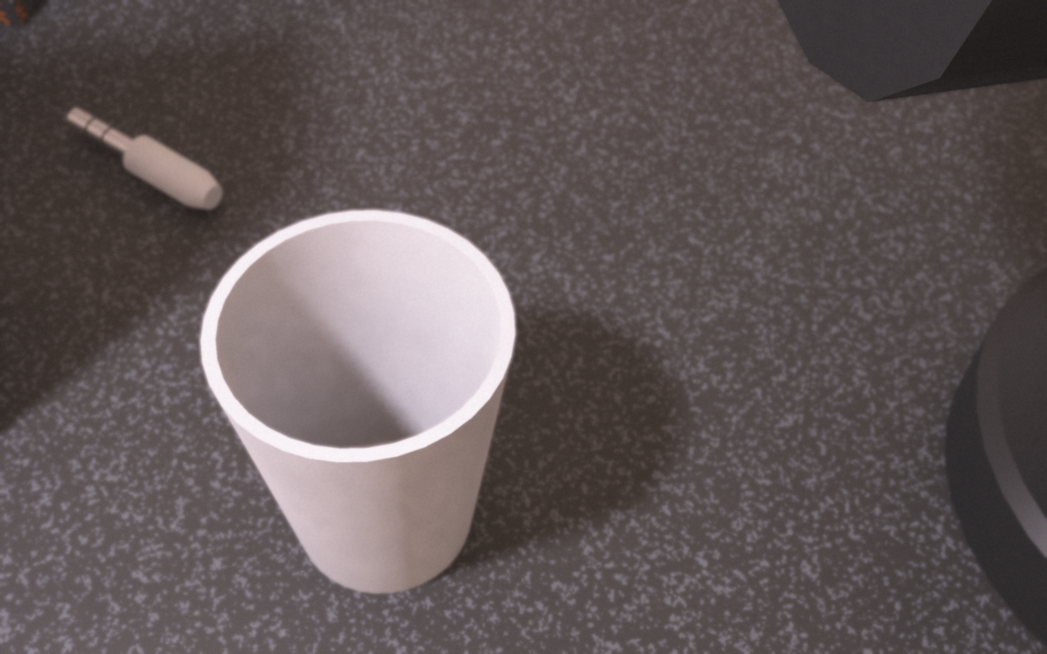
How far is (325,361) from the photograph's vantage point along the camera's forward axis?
11.88 inches

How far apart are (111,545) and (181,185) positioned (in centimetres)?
11.9

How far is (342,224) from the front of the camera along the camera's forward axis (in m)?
0.273

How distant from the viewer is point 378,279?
0.287m

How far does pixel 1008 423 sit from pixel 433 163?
7.76 inches

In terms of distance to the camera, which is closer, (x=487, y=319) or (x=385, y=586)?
(x=487, y=319)

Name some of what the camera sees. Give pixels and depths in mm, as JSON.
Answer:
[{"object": "cup", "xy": [365, 375], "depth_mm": 311}]

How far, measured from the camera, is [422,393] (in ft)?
1.028

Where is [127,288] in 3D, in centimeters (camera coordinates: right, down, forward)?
(-12.0, -1.2, 36.6)

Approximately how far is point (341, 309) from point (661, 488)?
102 mm

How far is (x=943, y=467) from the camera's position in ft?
1.102

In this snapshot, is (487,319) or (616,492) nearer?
(487,319)

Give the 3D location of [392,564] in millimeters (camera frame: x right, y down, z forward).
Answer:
(-32, 57, 291)

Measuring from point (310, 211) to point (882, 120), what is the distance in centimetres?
19.9

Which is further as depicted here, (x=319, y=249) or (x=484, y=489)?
(x=484, y=489)

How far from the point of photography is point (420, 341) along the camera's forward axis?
0.299 meters

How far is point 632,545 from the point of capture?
31.9cm

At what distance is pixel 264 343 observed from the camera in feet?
0.917
